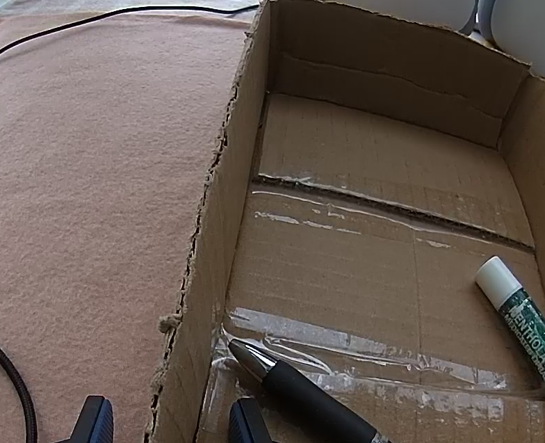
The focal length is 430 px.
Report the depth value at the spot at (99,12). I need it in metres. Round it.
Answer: The depth is 0.32 metres.
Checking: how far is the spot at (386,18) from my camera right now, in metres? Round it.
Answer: Depth: 0.21 metres.
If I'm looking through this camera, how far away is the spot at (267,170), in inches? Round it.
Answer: Looks like 8 inches.
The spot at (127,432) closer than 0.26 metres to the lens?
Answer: Yes.
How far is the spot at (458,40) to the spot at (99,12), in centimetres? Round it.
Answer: approx 28 centimetres
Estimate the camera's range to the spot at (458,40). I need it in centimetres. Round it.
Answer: I'd estimate 21 centimetres.
